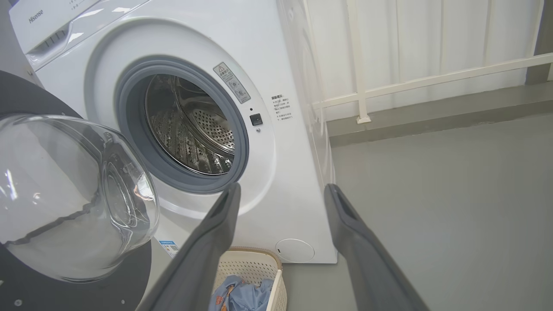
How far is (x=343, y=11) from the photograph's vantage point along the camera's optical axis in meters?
1.048

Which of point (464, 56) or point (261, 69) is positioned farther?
point (464, 56)

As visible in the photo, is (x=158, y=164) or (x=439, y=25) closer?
(x=158, y=164)

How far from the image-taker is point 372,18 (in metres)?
1.036

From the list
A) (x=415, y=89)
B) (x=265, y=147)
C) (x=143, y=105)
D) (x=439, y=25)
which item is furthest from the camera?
(x=415, y=89)

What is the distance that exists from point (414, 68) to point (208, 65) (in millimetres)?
1159

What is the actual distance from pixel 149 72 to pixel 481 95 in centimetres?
153.5

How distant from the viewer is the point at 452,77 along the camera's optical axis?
104.0 cm

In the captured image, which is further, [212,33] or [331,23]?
[331,23]

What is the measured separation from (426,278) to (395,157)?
62.0 centimetres

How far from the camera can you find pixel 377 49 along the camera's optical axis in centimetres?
110.3

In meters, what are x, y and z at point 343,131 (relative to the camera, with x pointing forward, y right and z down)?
(1.232, 0.390, -0.238)

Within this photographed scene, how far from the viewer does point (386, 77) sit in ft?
3.812

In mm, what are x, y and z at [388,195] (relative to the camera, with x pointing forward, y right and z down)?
(793, 422, 85)

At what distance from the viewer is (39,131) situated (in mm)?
280

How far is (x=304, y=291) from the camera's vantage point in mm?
578

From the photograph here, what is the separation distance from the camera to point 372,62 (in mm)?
1140

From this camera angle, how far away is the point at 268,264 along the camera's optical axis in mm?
571

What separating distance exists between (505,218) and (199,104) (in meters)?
1.063

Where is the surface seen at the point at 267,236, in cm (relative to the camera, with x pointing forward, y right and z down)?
(59.1, -2.5, 17.8)

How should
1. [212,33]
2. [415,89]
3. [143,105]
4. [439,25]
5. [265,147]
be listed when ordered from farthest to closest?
[415,89]
[439,25]
[143,105]
[265,147]
[212,33]

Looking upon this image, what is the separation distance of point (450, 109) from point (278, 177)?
1.120 m

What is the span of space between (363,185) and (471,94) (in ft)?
2.980
